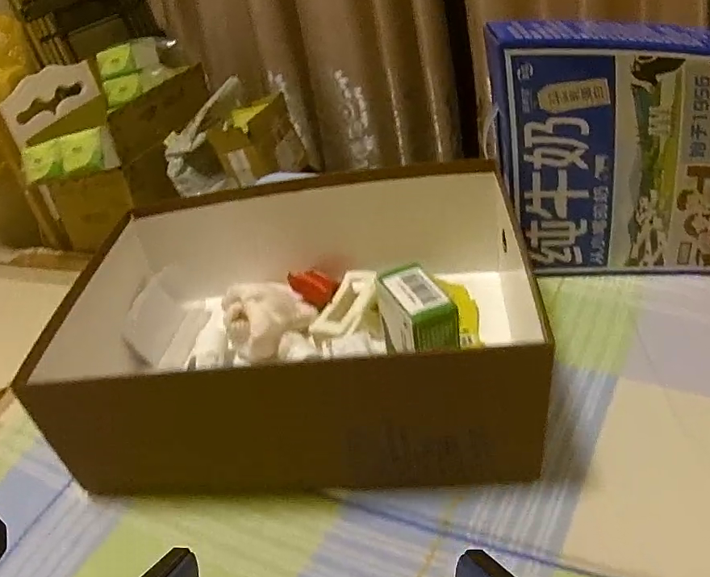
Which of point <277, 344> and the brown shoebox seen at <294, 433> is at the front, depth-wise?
brown shoebox seen at <294, 433>
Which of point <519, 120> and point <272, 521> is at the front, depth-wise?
point <272, 521>
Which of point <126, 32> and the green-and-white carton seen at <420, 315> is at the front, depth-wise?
green-and-white carton seen at <420, 315>
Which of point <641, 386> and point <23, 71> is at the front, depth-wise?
point <641, 386>
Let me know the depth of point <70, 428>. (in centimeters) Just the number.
37
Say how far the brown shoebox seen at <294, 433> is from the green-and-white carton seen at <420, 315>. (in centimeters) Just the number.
10
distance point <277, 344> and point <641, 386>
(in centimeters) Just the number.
29
